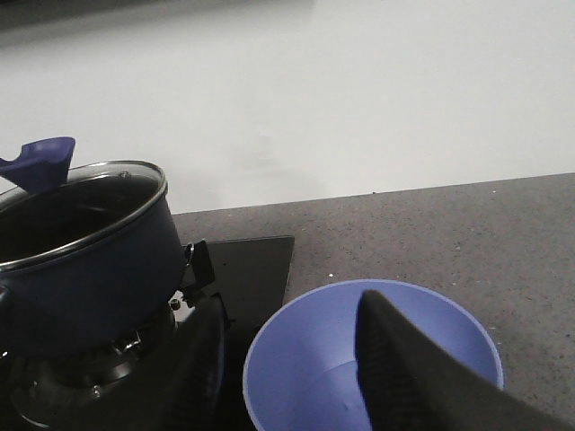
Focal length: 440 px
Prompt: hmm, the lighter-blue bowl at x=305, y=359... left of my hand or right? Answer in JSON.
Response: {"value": "right"}

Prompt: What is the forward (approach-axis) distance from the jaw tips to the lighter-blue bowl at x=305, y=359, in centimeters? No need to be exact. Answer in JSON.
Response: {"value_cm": 17}

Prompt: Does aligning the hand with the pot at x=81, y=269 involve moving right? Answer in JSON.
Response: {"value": false}

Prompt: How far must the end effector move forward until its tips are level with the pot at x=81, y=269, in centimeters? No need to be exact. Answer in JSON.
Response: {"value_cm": 17}

